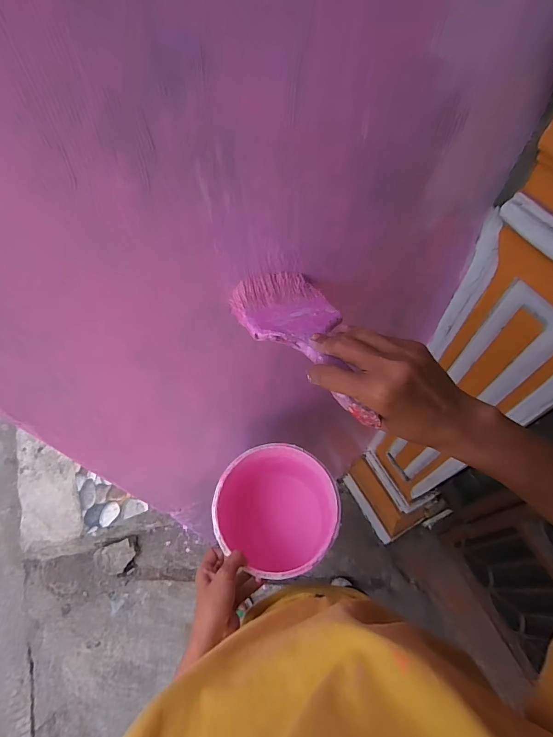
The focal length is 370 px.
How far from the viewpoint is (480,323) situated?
57.2 cm

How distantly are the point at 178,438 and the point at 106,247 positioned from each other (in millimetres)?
362

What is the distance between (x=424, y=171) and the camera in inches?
14.42

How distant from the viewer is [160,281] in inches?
12.68

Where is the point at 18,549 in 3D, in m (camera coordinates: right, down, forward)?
(-0.952, 0.667, 1.353)

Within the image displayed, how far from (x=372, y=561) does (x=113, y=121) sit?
1504 mm

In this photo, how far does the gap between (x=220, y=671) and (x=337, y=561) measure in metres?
1.18

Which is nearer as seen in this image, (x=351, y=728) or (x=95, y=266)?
(x=351, y=728)

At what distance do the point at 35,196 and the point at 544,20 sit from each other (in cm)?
39.7

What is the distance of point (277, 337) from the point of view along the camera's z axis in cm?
33.9

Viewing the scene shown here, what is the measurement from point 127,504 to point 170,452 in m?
0.88

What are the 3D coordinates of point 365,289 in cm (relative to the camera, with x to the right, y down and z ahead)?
(11.7, -10.4, 48.5)

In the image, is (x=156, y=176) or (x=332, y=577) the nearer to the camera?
(x=156, y=176)

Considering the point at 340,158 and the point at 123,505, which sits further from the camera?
the point at 123,505

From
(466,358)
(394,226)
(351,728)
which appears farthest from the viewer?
(466,358)

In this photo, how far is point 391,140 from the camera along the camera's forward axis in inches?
12.50

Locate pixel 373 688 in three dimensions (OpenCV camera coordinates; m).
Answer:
(0.056, 0.186, 0.213)

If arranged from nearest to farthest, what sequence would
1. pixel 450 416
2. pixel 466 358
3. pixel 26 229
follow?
pixel 26 229 < pixel 450 416 < pixel 466 358

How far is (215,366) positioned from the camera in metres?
0.47

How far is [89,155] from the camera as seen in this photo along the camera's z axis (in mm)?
223

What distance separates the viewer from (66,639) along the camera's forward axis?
4.084 ft

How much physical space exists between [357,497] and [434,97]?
132.9cm

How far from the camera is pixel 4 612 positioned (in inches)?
49.72
